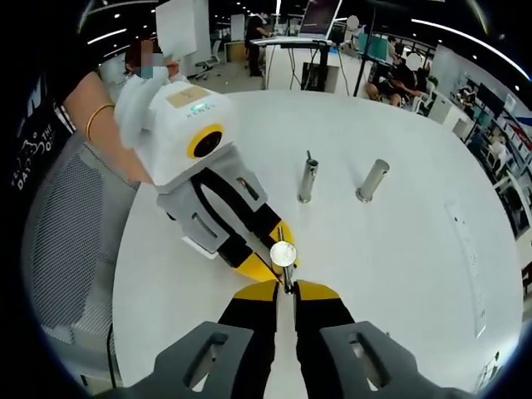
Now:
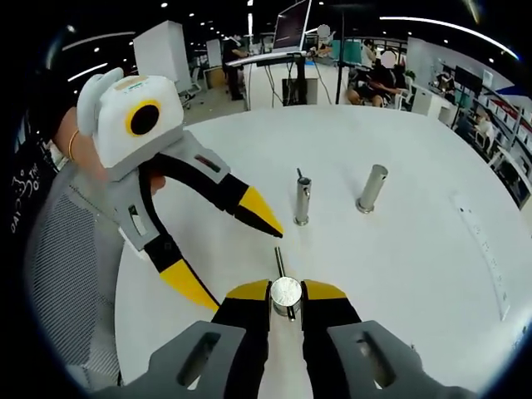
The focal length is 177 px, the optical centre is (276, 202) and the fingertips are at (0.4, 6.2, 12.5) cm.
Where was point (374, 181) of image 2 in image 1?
[375, 174]
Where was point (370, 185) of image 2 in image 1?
[371, 177]
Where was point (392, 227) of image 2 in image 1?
[386, 220]
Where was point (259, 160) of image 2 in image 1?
[272, 138]
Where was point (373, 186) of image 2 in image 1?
[374, 179]
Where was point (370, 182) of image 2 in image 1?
[372, 174]
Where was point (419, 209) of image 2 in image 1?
[414, 209]
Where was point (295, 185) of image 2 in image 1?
[303, 165]
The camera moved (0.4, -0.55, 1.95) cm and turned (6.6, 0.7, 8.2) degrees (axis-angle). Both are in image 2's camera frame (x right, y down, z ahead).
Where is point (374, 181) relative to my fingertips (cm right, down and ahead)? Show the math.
Match in image 1: (375, 174)
Lens distortion: too large to triangulate
Estimated depth ≈ 17.7 cm
Right of the camera ≈ 11.0 cm
Down from the camera ≈ -2.4 cm
From the fingertips = (right, down, depth) - fingertips = (11.0, -2.4, 17.7) - (0.4, 6.2, 12.5) = (10.6, -8.6, 5.2) cm
Would the fingertips close on that exact spot? no
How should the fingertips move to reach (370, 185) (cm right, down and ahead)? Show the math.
Match in image 1: (371, 177)
Lens distortion: too large to triangulate
Estimated depth ≈ 18.5 cm
Right of the camera ≈ 10.9 cm
Down from the camera ≈ -2.0 cm
From the fingertips = (right, down, depth) - fingertips = (10.9, -2.0, 18.5) - (0.4, 6.2, 12.5) = (10.5, -8.2, 6.0) cm
Would the fingertips close on that exact spot? no
